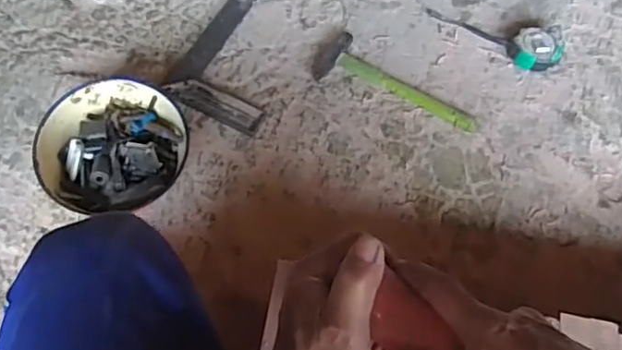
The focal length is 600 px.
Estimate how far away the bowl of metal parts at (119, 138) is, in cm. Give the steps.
Opposite edges: (32, 147), (188, 147)
Physical size: about 20.0 cm
Size in the image = 188 - 32 = 156 px
Depth = focal length * physical size / size in the image = 600 * 20.0 / 156 = 76.9 cm
